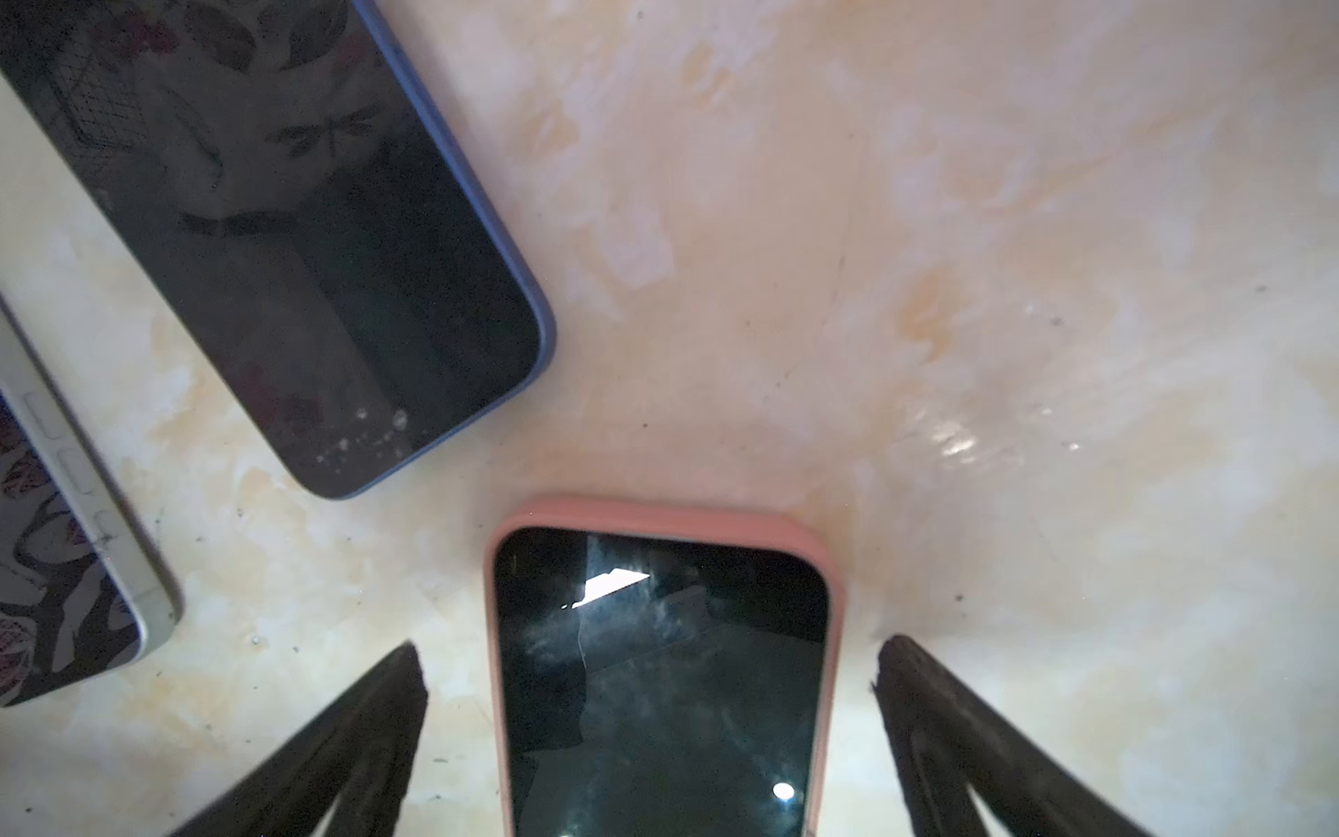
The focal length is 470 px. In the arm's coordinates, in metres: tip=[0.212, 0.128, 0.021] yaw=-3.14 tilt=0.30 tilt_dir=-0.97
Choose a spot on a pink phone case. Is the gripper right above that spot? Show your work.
Pink phone case: at (651, 512)
Going straight down, the gripper lands at: (660, 651)
Offset right in the image: about -0.003 m
Offset up in the image: about 0.027 m
Image right, in the arm's axes = (cos(yaw), sin(yaw)) = (cos(-3.14), sin(-3.14)) = (-1.000, -0.002)
Image up, in the arm's axes = (-sin(yaw), cos(yaw)) = (0.002, -1.000)
Move = offset right * image right + offset up * image up = -0.003 * (-1.000, -0.002) + 0.027 * (0.002, -1.000) = (0.003, -0.027) m
New position = tip + move = (0.212, 0.128) + (0.003, -0.027) = (0.215, 0.101) m
Length of the move = sqrt(0.003^2 + (-0.027)^2) = 0.027 m
Lined up (within 0.02 m)? 0.027 >= 0.02, so no
